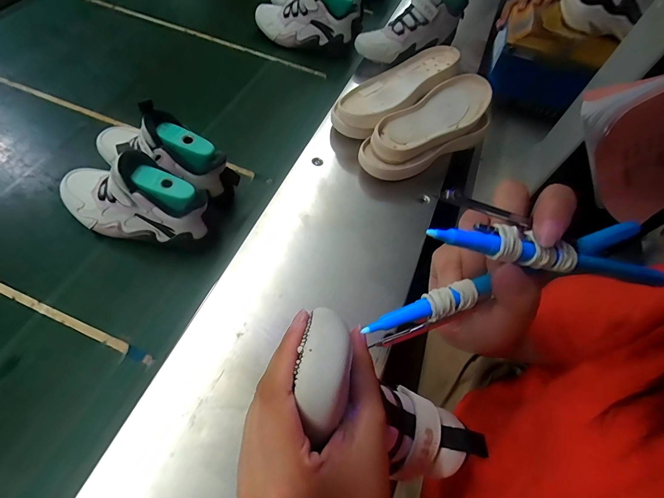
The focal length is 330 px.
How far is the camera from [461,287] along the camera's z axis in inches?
6.90

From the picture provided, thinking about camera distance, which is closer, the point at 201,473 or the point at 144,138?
the point at 201,473

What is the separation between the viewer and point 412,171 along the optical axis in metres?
0.534

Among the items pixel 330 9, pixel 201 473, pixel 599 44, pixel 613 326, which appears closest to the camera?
pixel 613 326

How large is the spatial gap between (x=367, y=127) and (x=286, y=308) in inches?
12.52

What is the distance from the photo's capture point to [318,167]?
0.536 m

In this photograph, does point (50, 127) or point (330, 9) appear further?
point (330, 9)

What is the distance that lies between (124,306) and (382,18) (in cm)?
84.3

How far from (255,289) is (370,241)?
17.3 centimetres

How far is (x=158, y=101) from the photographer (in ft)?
1.962

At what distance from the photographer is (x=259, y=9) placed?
705 mm

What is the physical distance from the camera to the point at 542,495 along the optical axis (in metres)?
0.240

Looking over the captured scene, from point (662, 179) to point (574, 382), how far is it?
0.292 metres

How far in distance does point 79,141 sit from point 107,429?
458 mm

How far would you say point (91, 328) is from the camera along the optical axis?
1.363 ft

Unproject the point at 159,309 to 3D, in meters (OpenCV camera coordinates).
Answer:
(-0.223, 0.078, 0.432)

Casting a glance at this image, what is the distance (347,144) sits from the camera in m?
0.581

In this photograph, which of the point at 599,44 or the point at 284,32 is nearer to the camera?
the point at 599,44

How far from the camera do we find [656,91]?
0.315 m

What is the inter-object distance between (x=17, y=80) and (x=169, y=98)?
0.916ft

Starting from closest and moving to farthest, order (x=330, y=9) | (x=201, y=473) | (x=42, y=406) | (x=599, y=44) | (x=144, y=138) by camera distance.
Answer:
(x=201, y=473) < (x=42, y=406) < (x=144, y=138) < (x=599, y=44) < (x=330, y=9)

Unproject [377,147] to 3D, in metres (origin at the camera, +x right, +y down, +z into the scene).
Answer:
(0.068, -0.153, 0.504)

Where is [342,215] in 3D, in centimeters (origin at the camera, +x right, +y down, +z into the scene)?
(1.6, -5.0, 49.7)
